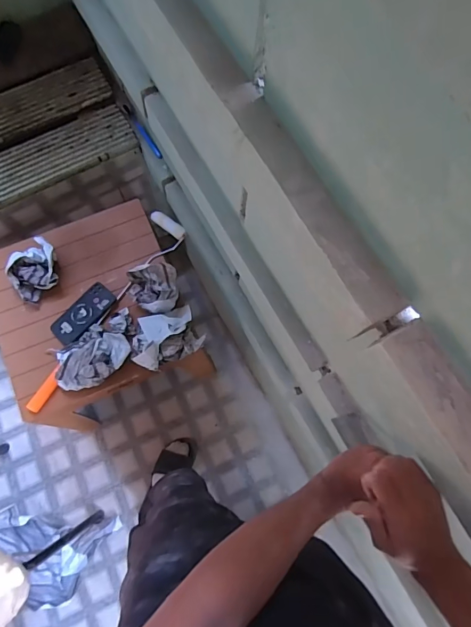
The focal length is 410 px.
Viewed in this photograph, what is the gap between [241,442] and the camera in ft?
4.686

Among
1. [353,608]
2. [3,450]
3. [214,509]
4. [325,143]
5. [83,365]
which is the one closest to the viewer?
[325,143]

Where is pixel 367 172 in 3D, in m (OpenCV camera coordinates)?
(0.111, -0.119, 0.343)

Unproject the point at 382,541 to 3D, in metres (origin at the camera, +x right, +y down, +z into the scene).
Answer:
(0.148, 0.230, 0.413)

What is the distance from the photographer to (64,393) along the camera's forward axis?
991 millimetres

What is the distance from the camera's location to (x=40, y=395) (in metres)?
0.969

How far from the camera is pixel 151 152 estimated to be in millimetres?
1076

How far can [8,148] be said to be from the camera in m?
1.054

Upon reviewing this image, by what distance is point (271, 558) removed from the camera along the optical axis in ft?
1.360

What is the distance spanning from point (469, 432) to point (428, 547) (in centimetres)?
14.2

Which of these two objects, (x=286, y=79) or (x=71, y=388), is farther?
(x=71, y=388)

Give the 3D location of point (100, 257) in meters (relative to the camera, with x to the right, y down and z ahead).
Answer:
(-0.359, -0.150, 1.090)

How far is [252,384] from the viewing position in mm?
1482

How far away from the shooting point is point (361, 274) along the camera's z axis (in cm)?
38.6

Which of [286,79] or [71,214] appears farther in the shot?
[71,214]

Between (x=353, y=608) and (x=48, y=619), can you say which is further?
(x=48, y=619)

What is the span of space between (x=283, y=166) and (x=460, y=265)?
0.661ft

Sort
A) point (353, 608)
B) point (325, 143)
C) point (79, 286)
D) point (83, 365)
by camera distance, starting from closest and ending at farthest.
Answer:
1. point (325, 143)
2. point (353, 608)
3. point (83, 365)
4. point (79, 286)

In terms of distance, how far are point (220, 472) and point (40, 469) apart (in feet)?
2.007

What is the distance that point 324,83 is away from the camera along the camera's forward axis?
0.339m

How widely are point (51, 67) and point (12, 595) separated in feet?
4.308

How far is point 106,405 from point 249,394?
0.505 m

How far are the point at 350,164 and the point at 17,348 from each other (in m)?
0.984
